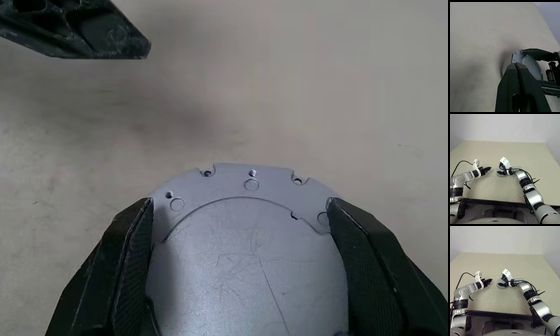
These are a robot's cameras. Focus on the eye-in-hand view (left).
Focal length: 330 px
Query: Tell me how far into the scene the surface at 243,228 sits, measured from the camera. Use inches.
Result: That's 3.8 in.
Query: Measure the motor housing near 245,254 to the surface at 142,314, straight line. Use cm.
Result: Approximately 3.1 cm.
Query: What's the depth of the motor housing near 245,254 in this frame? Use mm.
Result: Its depth is about 92 mm.
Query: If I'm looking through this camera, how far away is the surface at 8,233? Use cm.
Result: It's 12.8 cm away.
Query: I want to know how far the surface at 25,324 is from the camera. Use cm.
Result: Around 11.2 cm.
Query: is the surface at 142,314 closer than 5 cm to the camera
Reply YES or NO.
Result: NO
